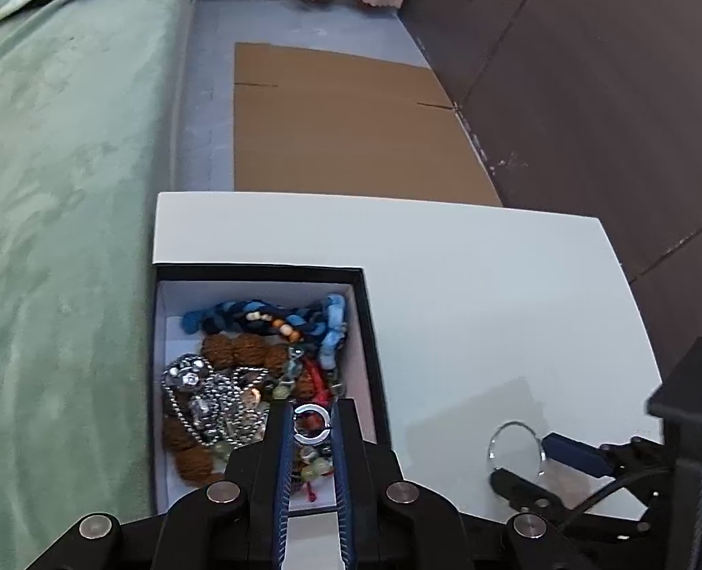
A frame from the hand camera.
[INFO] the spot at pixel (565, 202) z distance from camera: 85 cm
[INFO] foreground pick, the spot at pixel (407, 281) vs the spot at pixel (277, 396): the spot at pixel (277, 396)
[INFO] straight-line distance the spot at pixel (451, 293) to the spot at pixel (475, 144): 100 cm
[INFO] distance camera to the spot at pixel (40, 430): 17 cm
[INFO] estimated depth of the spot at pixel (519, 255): 34 cm
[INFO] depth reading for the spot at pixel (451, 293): 30 cm
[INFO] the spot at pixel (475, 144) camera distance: 115 cm
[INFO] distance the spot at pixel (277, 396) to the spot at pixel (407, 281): 13 cm
